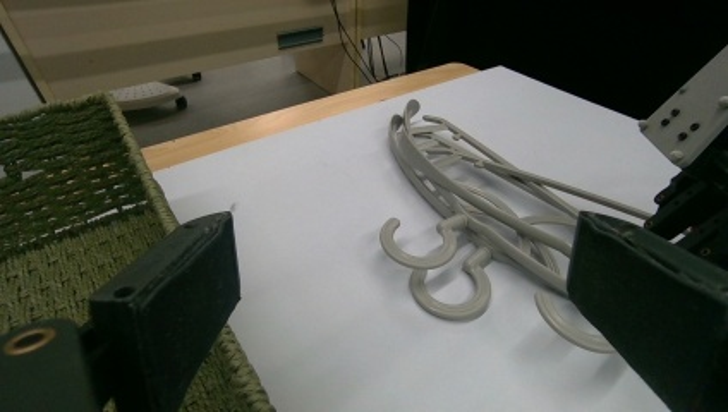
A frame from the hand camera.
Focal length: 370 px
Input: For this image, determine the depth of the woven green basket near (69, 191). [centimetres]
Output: 32 centimetres, roughly.
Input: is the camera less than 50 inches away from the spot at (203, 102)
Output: no
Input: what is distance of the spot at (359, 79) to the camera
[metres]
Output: 1.79 metres from the camera.
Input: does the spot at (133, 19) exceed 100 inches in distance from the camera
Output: no
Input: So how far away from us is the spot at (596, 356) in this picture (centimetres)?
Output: Looks like 26 centimetres.
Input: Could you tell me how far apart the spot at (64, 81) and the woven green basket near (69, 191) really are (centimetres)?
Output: roughly 111 centimetres
